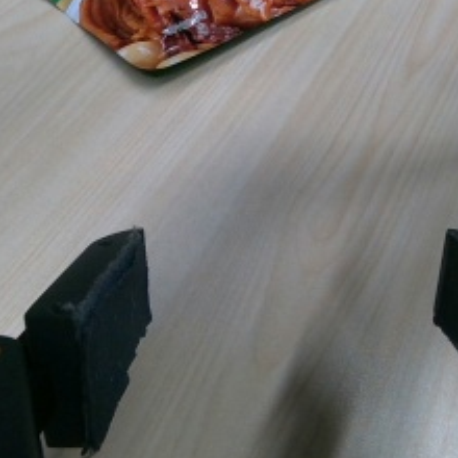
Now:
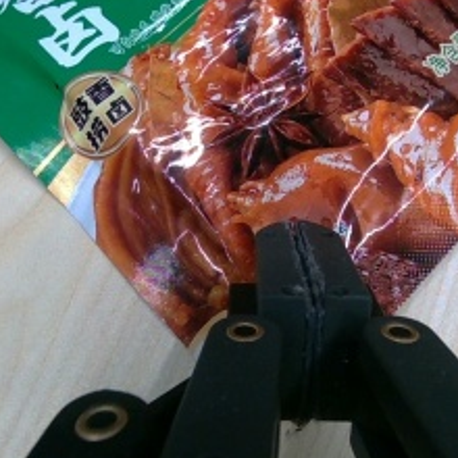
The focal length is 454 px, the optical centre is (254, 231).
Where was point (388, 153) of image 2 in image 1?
out of view
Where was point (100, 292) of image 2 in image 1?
[77, 43]
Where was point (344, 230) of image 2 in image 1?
[203, 15]
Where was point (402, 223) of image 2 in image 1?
[236, 17]
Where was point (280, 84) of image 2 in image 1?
out of view
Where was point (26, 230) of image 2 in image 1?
[40, 20]
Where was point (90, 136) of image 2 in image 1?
out of view
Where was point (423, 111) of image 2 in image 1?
out of view
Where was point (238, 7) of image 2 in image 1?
out of view
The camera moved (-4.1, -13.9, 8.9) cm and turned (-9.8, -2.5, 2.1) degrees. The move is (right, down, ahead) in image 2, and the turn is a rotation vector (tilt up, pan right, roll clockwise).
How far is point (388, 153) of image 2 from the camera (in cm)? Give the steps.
In image 1: out of view, so can't triangulate
Depth by eye ≈ 11.6 cm
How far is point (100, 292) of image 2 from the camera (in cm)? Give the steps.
In image 1: (77, 43)
Lens distortion: small
Corrected for the turn = (77, 43) rotated by (9.8, 2.5, -2.1) degrees = (76, -45)
Parallax in y = -45 - 292 = -337 px
Pixels from centre = -45 - 231 = -276 px
Depth = (focal length · move down - pixels from centre · move ahead) / parallax = (454 · (-13.9) - (-276) · 8.9) / (-337) = (-6310.6 - (-2456.4)) / (-337) = -3854.2 / (-337) = 11.4 cm
